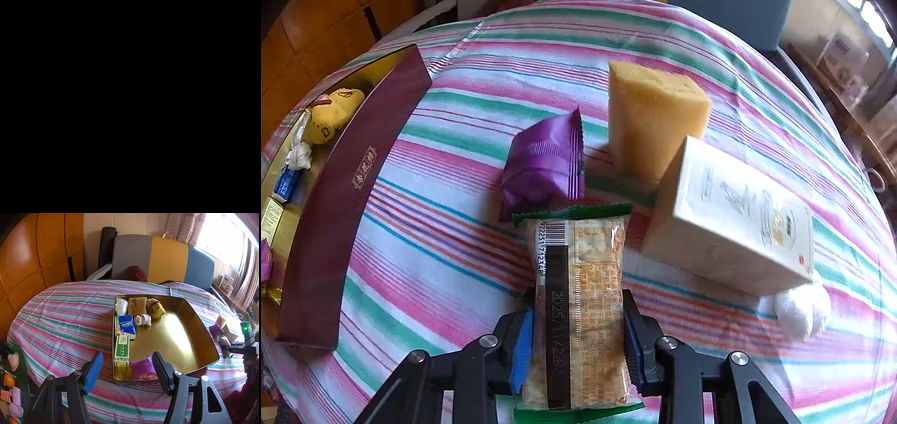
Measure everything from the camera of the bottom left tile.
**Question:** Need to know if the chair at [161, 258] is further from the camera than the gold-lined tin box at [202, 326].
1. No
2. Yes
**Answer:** 2

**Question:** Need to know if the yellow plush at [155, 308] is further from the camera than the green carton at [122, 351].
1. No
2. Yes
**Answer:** 2

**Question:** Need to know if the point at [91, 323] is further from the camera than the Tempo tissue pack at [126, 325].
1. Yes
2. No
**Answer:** 1

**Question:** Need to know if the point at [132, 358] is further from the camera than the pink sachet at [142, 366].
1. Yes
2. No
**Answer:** 1

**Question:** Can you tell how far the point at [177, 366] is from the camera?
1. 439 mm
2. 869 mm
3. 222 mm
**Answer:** 3

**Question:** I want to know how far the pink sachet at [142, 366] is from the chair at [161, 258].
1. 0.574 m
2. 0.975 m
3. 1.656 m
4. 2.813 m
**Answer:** 2

